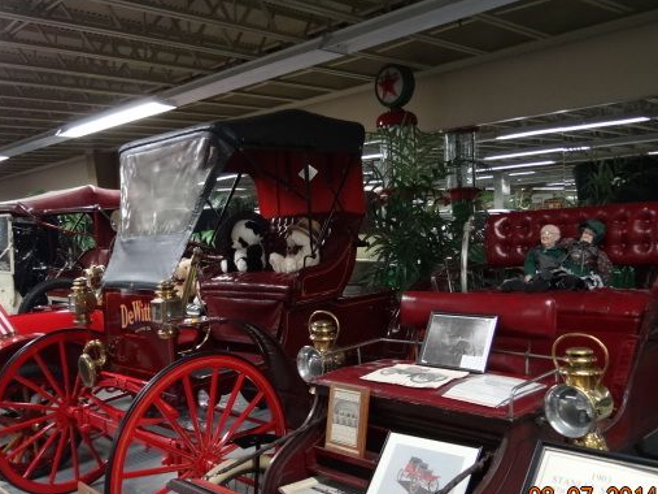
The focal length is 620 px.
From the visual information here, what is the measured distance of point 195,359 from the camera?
2.95 metres

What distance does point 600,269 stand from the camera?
387 centimetres

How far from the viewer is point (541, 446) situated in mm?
1853

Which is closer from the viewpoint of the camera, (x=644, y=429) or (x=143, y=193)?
(x=644, y=429)

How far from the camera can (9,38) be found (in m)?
6.28

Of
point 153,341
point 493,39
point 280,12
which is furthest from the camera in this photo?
point 493,39

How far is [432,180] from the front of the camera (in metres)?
5.35

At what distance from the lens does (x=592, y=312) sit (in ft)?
10.3

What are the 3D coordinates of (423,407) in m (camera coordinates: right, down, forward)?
(0.35, 0.60, 2.33)

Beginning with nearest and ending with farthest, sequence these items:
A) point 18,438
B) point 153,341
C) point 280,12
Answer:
point 153,341 < point 18,438 < point 280,12

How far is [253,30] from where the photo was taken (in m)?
6.25

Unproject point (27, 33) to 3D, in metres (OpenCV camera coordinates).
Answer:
(-3.36, -2.38, 6.70)

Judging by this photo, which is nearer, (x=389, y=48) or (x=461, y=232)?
(x=461, y=232)

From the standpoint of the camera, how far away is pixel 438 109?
857cm

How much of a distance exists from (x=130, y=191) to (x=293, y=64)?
12.2ft

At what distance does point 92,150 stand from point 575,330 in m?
12.7

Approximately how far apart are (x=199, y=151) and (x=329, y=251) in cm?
128

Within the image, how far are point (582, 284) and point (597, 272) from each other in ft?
0.99

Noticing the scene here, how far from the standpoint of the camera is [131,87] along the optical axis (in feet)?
29.1

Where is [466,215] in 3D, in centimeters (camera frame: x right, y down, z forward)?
(116, -27, 532)

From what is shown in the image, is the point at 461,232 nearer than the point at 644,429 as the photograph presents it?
No

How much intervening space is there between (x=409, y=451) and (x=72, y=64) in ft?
23.5

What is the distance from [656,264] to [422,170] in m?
1.96
